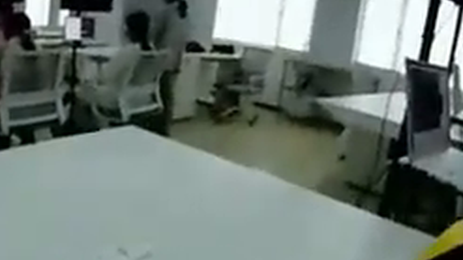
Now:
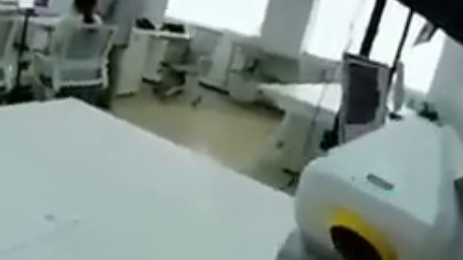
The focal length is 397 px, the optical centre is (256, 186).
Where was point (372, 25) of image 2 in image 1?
[428, 28]
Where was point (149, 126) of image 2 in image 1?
[210, 148]
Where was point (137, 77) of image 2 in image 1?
[192, 101]
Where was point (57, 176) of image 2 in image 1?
[121, 206]
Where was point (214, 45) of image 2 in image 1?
[265, 63]
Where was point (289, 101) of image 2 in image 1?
[347, 114]
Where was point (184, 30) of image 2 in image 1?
[234, 51]
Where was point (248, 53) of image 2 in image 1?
[300, 68]
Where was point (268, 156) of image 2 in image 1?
[331, 170]
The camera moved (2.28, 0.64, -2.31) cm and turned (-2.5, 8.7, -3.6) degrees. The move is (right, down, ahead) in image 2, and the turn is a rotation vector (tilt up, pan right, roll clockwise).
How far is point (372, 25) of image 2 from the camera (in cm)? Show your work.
Same point in image 1: (428, 28)
Lens distortion: too large to triangulate
Estimated depth: about 100.0 cm
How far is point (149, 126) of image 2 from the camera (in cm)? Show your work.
Same point in image 1: (210, 148)
Lens distortion: small
Without the rotation = (210, 148) rotated by (2.5, -8.7, 3.6) degrees = (150, 124)
Disparity in y = 124 - 126 = -2 px, too small to triangulate
Estimated depth: about 357.8 cm
